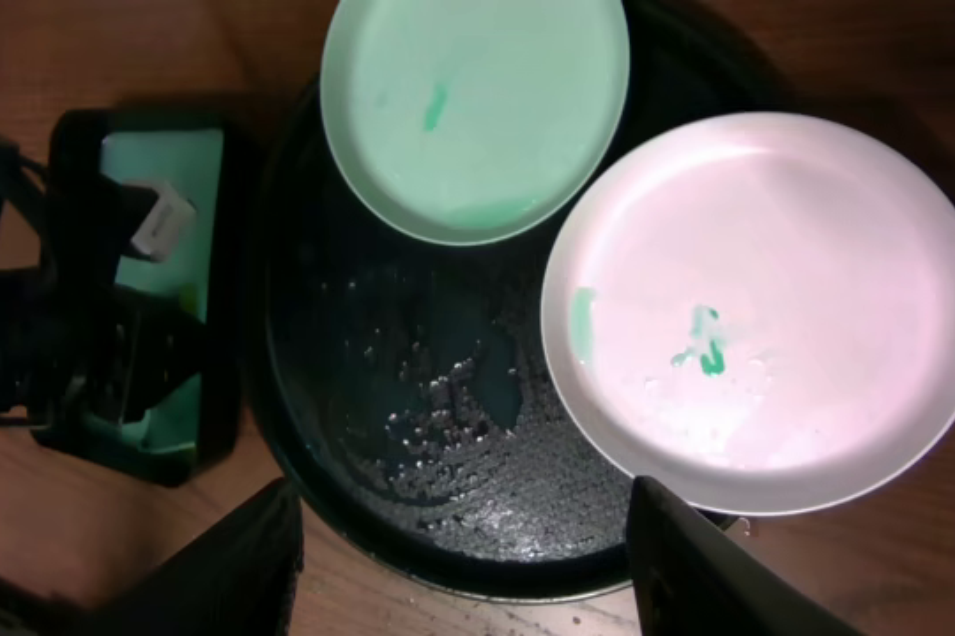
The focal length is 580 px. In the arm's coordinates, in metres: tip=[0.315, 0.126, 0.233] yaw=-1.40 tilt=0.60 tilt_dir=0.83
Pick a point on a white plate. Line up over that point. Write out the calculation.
White plate: pixel (780, 318)
Spot straight below the gripper: (624, 395)
Error right in the image ~ 0.074 m
Error up in the image ~ 0.041 m
Image right, in the arm's axes = (cos(yaw), sin(yaw)) = (cos(-1.40), sin(-1.40)) = (0.170, -0.985)
Image up, in the arm's axes = (-sin(yaw), cos(yaw)) = (0.985, 0.170)
Move = error right * image right + error up * image up = 0.074 * (0.170, -0.985) + 0.041 * (0.985, 0.170) = (0.053, -0.066) m
Goal = tip + move = (0.315, 0.126) + (0.053, -0.066) = (0.368, 0.060) m
Distance to move = sqrt(0.053**2 + (-0.066)**2) = 0.085 m
Lined up before moving (within 0.02 m)? 0.085 >= 0.02, so no
